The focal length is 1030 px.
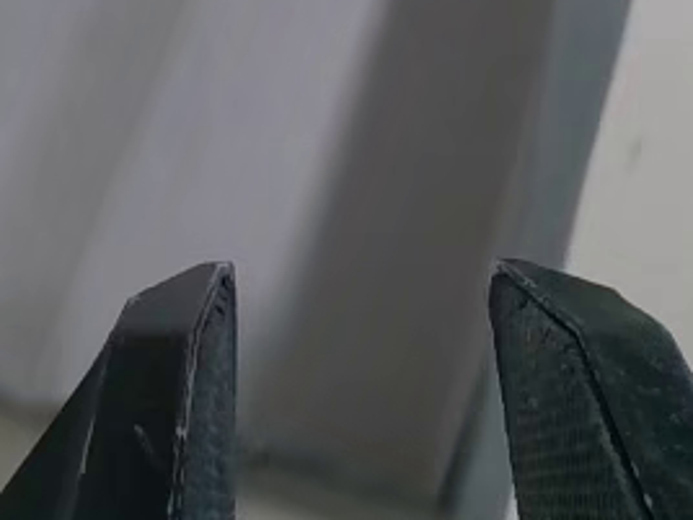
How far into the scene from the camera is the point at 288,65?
0.490ft

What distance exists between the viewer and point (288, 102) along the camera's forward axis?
0.15 m

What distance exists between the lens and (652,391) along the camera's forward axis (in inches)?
2.85

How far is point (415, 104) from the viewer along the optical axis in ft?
0.49

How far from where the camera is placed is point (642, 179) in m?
0.15

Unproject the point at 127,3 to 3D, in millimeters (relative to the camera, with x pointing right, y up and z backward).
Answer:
(-32, 38, -148)

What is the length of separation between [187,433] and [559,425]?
29 mm

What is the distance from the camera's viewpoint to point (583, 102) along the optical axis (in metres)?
0.15

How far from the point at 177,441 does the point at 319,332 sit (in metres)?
0.07

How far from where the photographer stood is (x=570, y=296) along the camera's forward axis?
8.6 cm

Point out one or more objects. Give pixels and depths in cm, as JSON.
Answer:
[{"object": "grey flat soft case", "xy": [195, 50], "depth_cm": 14.8}]

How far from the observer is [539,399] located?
0.09 metres

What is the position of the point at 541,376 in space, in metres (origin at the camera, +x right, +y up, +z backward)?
(0.016, -0.009, -0.085)
